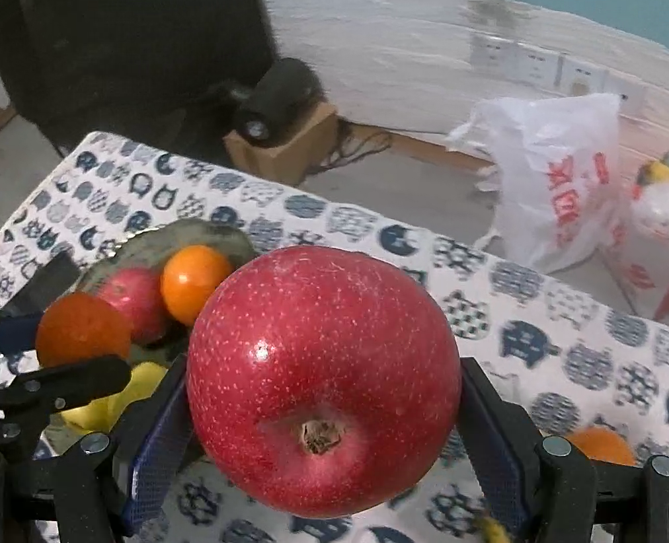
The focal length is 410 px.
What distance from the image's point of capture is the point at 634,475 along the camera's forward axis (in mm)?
63

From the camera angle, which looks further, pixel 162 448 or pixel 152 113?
pixel 152 113

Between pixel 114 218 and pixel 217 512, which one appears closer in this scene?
pixel 217 512

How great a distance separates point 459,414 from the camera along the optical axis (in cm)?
9.9

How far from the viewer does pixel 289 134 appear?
2.890 feet

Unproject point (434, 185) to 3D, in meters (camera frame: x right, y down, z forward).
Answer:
(0.223, -0.189, 0.876)

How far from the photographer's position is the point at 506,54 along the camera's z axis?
62.2cm

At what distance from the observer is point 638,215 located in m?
0.477

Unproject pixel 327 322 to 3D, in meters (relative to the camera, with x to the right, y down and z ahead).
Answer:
(-0.001, 0.010, 0.077)

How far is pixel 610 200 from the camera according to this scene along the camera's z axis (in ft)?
1.966

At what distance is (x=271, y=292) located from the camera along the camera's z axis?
0.270 ft

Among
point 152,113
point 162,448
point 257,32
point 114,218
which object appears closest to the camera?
point 162,448

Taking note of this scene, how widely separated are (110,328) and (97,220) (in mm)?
375

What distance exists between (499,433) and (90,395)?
0.485ft

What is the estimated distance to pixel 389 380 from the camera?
75 mm

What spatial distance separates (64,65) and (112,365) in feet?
2.262

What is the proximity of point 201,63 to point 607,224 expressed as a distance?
879 millimetres

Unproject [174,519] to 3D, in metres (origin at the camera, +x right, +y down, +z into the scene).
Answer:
(-0.116, 0.184, 0.243)

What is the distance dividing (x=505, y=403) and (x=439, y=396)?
0.065ft

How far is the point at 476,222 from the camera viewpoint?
80.6cm

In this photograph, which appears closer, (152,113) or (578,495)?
(578,495)

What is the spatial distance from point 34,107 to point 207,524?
872 mm

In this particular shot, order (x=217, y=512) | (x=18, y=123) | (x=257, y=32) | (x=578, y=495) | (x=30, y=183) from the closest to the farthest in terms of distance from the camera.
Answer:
(x=578, y=495) < (x=217, y=512) < (x=257, y=32) < (x=30, y=183) < (x=18, y=123)
